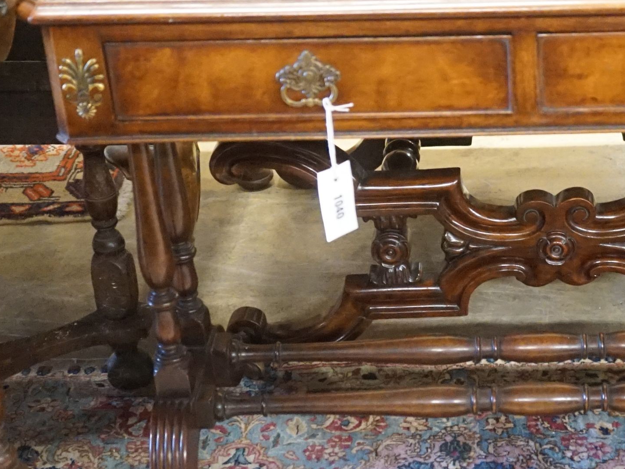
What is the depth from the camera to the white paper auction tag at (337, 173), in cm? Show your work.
Opposite edges: (330, 97), (337, 238)
True span across the line of sight ≈ 20.4 cm
Apparent span = √((337 - 330)² + (238 - 97)²) = 141 px
Focal length ≈ 1360 px
Depth = focal length · true span / apparent span = 1360 · 20.4 / 141 = 196.8 cm
